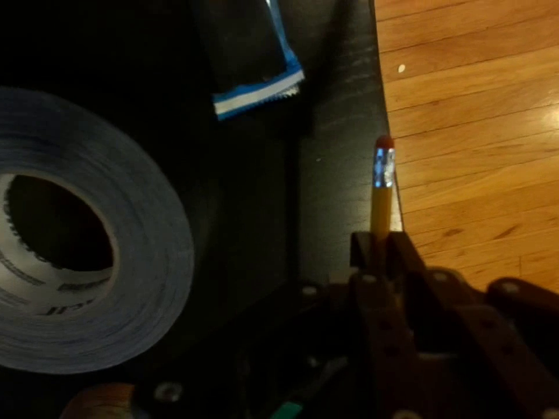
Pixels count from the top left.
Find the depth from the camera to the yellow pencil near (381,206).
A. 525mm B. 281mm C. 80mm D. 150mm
D

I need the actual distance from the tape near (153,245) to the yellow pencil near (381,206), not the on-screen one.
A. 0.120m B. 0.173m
A

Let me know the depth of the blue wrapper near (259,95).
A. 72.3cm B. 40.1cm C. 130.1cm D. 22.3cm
D

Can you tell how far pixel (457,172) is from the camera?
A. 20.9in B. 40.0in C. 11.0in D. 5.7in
B

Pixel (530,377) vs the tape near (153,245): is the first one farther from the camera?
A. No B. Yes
A

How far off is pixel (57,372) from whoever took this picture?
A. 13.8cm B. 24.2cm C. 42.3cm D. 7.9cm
B

